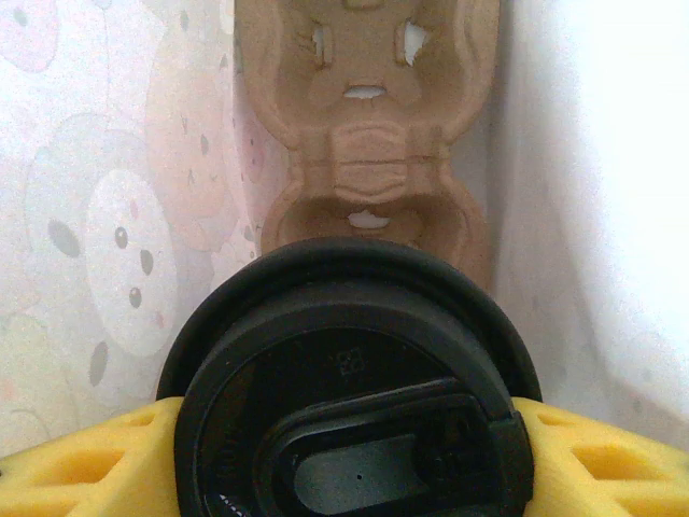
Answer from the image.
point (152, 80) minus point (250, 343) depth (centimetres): 4.5
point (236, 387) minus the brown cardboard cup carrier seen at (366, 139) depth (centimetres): -10.6
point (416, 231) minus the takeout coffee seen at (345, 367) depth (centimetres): 14.8
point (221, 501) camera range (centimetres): 8.1
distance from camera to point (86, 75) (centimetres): 9.5
